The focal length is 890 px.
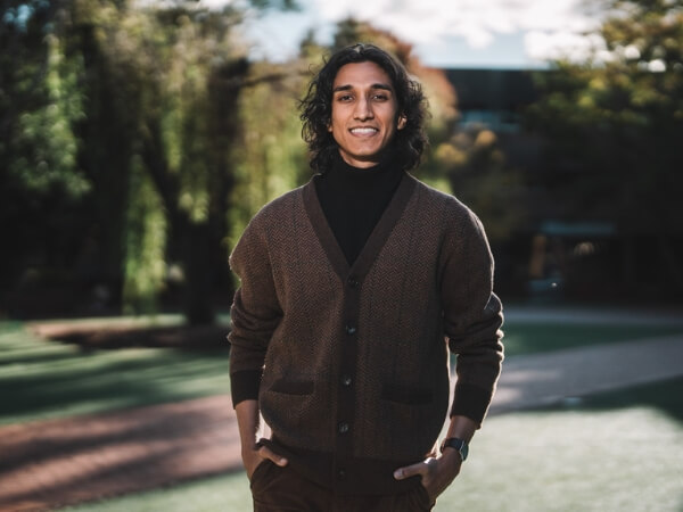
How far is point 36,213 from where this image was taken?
21782 millimetres

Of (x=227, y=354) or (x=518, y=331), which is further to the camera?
(x=518, y=331)

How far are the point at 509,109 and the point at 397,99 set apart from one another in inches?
1675

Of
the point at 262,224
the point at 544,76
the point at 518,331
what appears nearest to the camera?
the point at 262,224

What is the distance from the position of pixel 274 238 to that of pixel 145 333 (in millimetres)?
14268

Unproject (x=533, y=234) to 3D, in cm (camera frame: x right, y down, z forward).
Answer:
(805, -88, 3700)

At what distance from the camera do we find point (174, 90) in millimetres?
14602

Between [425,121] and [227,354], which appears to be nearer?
[425,121]

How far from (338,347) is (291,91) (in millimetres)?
13590

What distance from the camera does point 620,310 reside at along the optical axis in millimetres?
26086

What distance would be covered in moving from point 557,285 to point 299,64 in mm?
12068

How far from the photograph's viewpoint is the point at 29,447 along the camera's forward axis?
718 centimetres

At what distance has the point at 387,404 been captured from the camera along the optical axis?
213 centimetres

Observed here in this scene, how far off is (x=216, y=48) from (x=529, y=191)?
79.5 ft

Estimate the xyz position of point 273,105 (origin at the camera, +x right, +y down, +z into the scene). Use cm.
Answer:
(-116, -258, 1522)

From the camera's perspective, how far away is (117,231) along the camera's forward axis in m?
15.8

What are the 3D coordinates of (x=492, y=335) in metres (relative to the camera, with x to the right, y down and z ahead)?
(0.39, 0.20, 2.29)

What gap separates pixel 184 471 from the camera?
20.6 feet

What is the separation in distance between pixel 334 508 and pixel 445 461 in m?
0.30

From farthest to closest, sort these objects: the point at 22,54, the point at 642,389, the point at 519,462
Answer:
the point at 22,54 > the point at 642,389 > the point at 519,462

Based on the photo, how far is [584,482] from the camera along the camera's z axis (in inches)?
229

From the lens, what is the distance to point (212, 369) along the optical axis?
40.9 feet

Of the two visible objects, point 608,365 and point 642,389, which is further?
point 608,365
